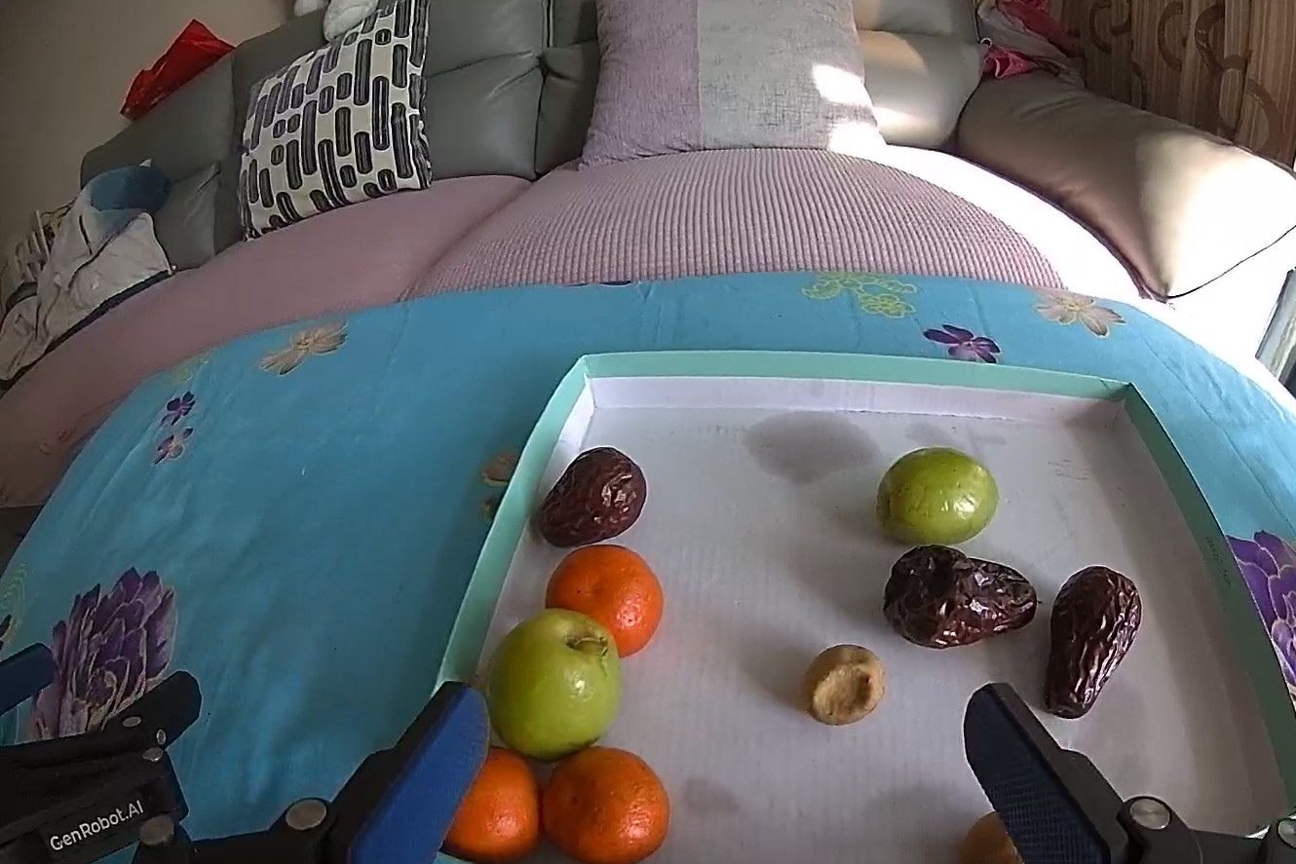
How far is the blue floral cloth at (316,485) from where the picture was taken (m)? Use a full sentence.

The blue floral cloth at (316,485) lies at roughly 0.28 m from the camera.

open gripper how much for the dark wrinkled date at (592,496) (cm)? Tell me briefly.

The dark wrinkled date at (592,496) measures 4 cm across.

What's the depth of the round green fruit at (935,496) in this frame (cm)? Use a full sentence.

Along the camera's viewing axis, the round green fruit at (935,496) is 21 cm out.

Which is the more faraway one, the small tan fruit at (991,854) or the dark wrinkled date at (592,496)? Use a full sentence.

Depth comparison of the small tan fruit at (991,854) and the dark wrinkled date at (592,496): the farther is the dark wrinkled date.

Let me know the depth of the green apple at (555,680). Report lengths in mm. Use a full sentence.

The green apple at (555,680) has a depth from the camera of 151 mm.

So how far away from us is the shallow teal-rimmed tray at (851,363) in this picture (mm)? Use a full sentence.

The camera sees the shallow teal-rimmed tray at (851,363) at a depth of 277 mm.

